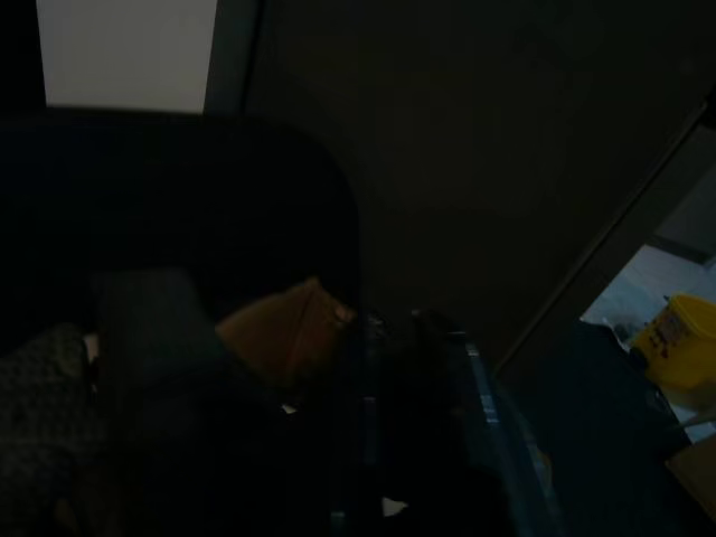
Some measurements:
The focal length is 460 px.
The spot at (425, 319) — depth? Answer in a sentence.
From where the picture was taken, the spot at (425, 319) is about 93 millimetres away.

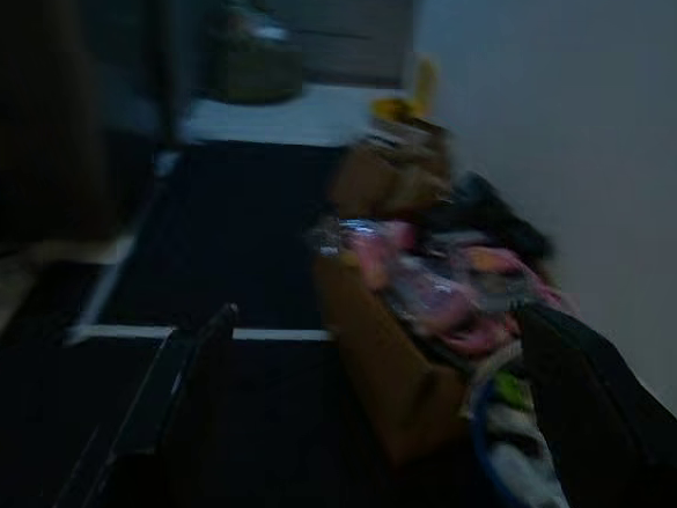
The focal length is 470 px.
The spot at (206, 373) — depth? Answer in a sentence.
From where the picture was taken, the spot at (206, 373) is about 87 millimetres away.

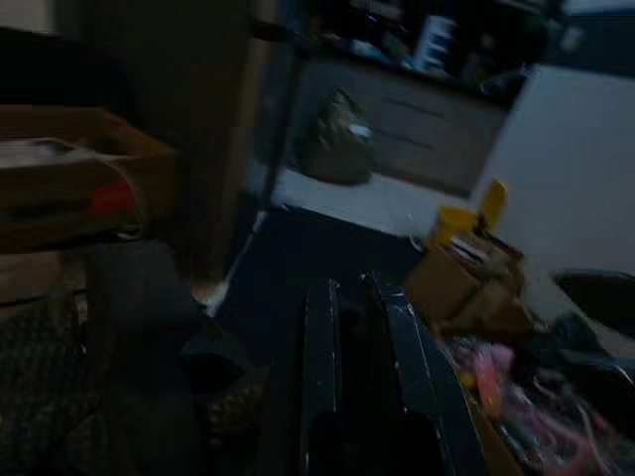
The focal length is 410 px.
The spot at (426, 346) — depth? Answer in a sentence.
From where the picture was taken, the spot at (426, 346) is about 75 millimetres away.

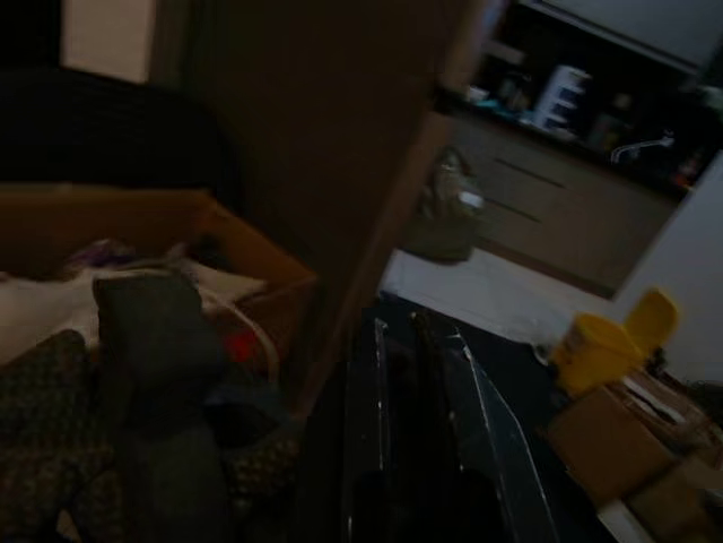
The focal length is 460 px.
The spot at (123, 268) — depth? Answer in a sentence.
From where the picture was taken, the spot at (123, 268) is about 687 millimetres away.

